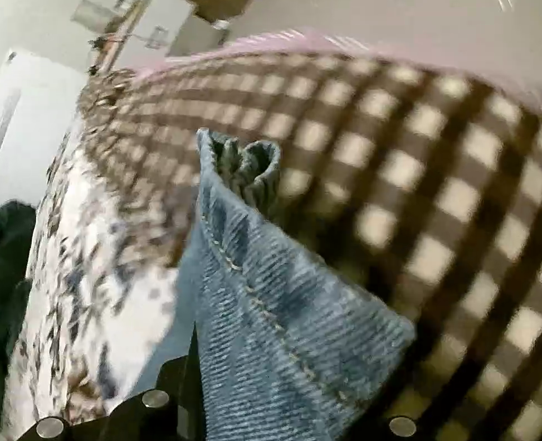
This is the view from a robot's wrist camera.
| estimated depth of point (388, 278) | 0.130 m |
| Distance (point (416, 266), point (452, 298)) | 0.020 m |
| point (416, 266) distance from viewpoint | 0.124 m |
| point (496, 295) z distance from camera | 0.099 m |
